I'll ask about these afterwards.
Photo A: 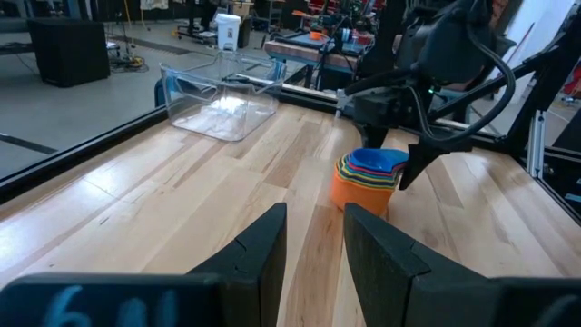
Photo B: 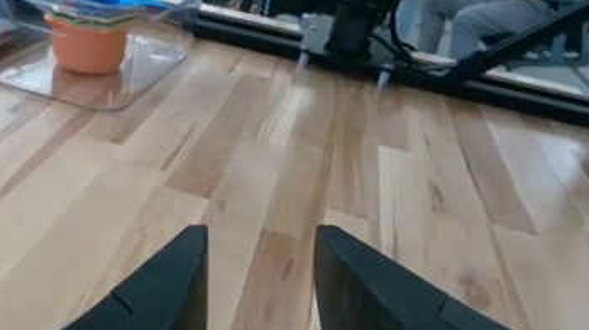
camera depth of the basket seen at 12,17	48.1 cm
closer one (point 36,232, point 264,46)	point 36,232
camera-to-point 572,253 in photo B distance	47.4 cm
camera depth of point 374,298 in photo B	7.8 cm
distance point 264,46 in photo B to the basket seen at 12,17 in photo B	35.4 cm
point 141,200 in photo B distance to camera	39.7 cm
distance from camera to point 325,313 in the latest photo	9.9 cm
